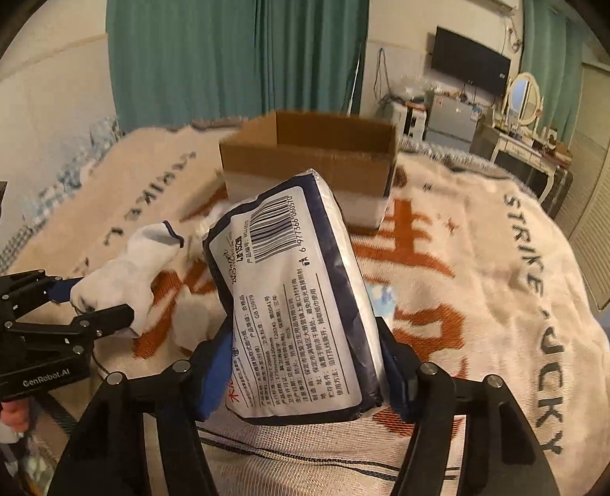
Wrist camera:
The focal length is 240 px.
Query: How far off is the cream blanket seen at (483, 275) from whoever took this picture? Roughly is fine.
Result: 26cm.
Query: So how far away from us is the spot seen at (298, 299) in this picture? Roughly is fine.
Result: 9cm.
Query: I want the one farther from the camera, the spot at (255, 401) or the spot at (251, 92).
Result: The spot at (251, 92).
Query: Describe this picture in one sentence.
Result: A black gripper holds up a white and navy package over a bed with a cream lettered blanket and an open cardboard box, while another gripper at the left holds a white cloth item and a bedroom with curtains, a wall-mounted screen and a dressing table is behind.
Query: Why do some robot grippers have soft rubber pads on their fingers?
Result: Soft pads add grip and help keep objects from slipping or being damaged.
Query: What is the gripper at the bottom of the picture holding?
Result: It is holding a white plastic package with dark blue edges, a barcode and printed text.
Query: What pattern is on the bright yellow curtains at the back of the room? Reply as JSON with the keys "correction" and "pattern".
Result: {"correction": "The curtains are green, not yellow.", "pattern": "plain"}
